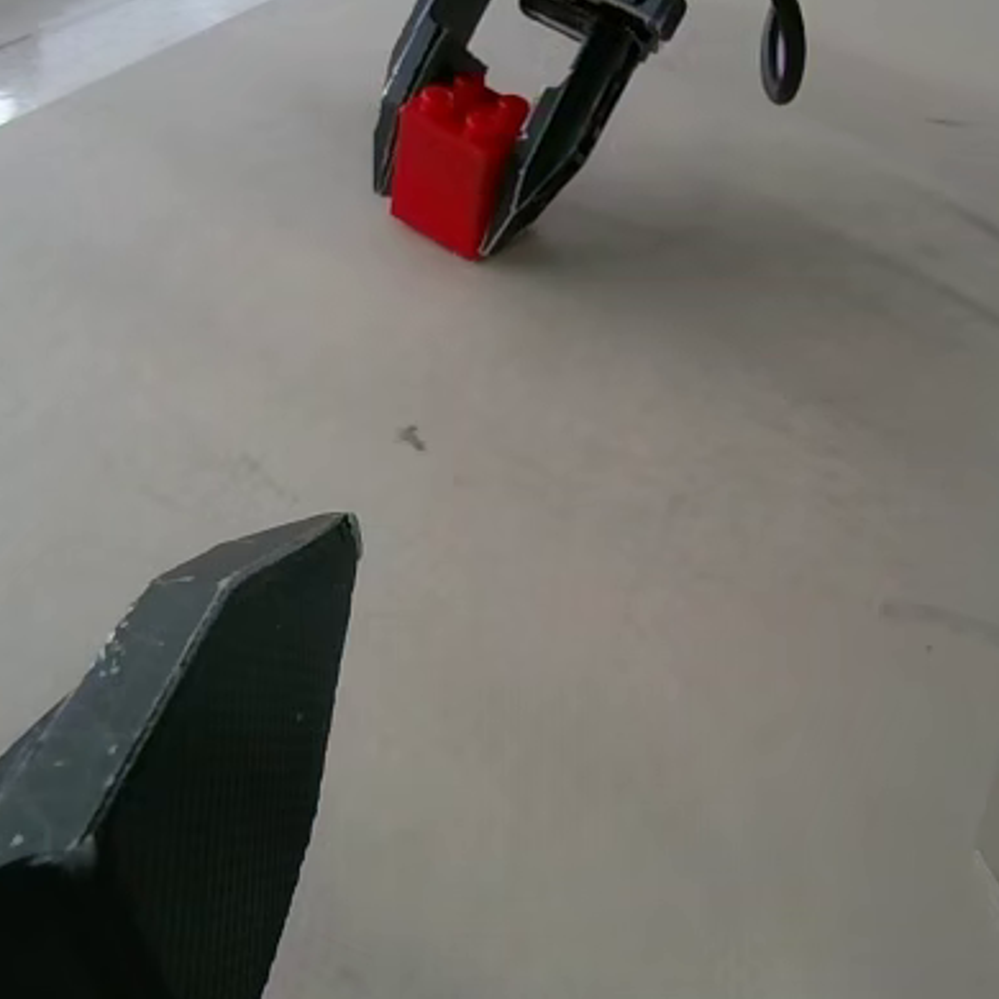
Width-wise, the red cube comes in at 0.033 m.
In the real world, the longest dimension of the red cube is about 0.048 m.
